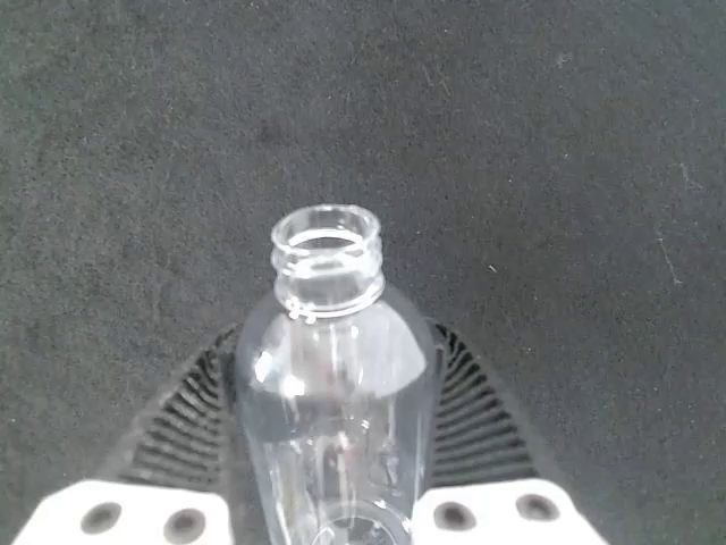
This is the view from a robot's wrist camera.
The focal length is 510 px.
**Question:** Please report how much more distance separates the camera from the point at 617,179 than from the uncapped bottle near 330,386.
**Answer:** 8.9 cm

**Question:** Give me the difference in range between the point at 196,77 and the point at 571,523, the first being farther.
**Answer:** 12.1 cm

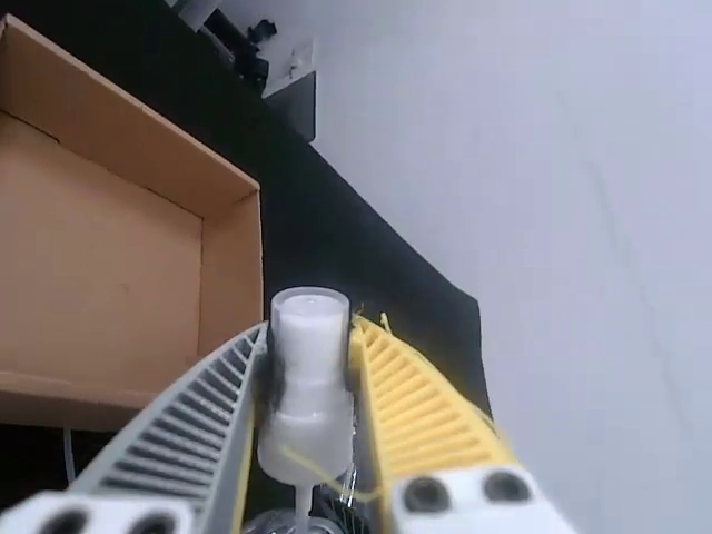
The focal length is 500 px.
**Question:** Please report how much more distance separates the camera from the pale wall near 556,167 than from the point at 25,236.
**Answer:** 57.6 cm

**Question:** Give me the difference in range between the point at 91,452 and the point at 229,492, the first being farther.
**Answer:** 14.9 cm

